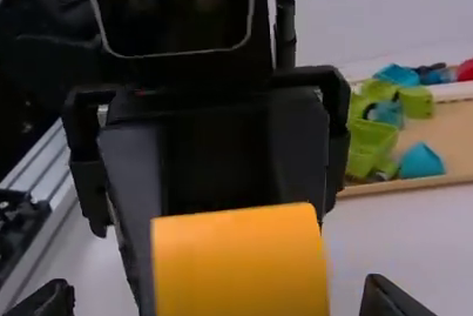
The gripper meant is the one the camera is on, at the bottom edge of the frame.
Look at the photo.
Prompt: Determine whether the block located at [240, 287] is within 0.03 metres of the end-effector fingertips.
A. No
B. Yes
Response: B

